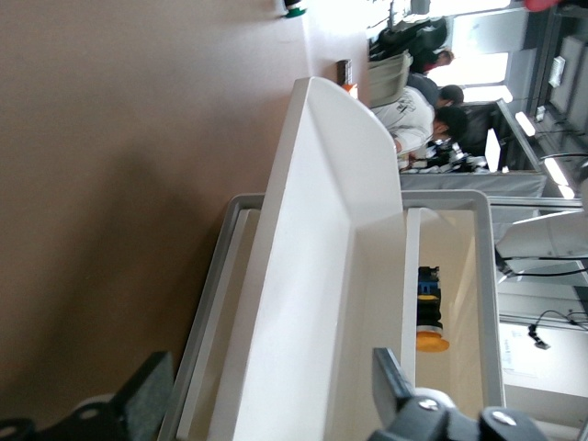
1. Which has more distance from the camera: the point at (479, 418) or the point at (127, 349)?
point at (127, 349)
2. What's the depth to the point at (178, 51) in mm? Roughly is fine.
337
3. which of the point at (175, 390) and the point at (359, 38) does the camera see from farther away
point at (359, 38)
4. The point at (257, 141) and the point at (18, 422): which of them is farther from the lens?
point at (257, 141)
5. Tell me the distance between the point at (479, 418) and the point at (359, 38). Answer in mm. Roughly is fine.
1357
